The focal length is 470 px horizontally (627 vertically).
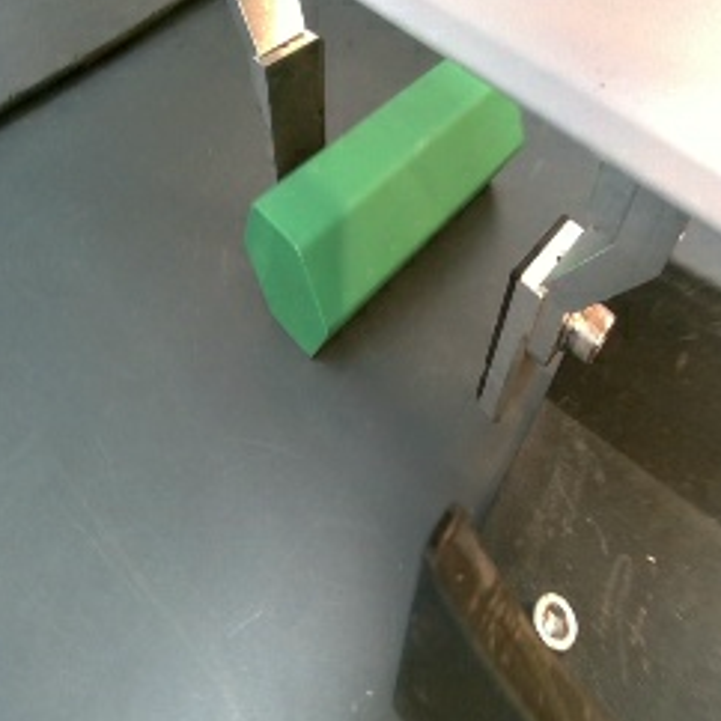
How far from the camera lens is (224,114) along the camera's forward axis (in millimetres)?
220

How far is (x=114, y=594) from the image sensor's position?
0.120 metres

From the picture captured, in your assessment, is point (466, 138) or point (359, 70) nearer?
point (466, 138)

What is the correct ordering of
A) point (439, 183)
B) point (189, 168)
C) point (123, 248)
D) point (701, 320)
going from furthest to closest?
1. point (189, 168)
2. point (123, 248)
3. point (439, 183)
4. point (701, 320)

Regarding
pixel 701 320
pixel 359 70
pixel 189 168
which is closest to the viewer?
pixel 701 320

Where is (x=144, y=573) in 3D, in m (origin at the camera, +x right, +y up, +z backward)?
(-0.057, -0.042, -0.122)

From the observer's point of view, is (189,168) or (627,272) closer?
(627,272)

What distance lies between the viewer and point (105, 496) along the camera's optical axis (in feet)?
0.434

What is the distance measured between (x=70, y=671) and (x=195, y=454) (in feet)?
0.163

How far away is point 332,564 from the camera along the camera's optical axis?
0.123 metres

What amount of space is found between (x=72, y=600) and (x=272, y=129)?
121 millimetres

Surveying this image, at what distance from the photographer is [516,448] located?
0.453 ft

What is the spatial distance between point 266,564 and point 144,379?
6.4 centimetres

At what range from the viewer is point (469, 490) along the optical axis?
13.2 centimetres

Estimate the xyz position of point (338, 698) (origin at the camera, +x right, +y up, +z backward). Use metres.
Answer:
(-0.005, -0.060, -0.108)

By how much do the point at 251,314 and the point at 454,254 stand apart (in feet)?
0.250

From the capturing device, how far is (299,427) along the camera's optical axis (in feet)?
0.466

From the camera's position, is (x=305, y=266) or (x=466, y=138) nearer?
(x=305, y=266)

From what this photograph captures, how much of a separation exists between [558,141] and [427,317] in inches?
4.00

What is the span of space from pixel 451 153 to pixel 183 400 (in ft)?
0.348

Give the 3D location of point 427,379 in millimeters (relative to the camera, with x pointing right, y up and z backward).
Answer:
(21, -5, -149)

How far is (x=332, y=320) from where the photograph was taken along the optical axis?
0.139 metres

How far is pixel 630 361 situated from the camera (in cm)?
12.6
